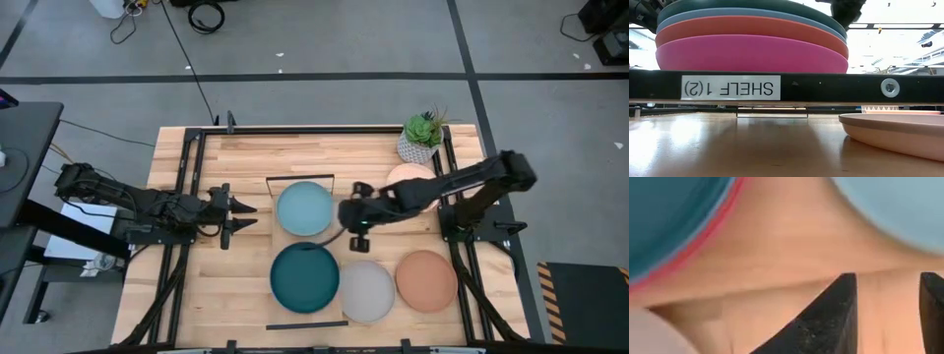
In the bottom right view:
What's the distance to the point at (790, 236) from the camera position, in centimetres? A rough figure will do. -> The distance from the camera to the point at (790, 236) is 23 centimetres.
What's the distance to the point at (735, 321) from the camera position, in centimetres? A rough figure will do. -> The distance from the camera to the point at (735, 321) is 27 centimetres.
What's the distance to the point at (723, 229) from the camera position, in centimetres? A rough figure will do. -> The distance from the camera to the point at (723, 229) is 23 centimetres.
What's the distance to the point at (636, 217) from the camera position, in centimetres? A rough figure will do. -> The distance from the camera to the point at (636, 217) is 20 centimetres.
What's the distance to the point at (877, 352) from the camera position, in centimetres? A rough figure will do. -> The distance from the camera to the point at (877, 352) is 26 centimetres.
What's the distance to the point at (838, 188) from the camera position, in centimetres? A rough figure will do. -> The distance from the camera to the point at (838, 188) is 21 centimetres.
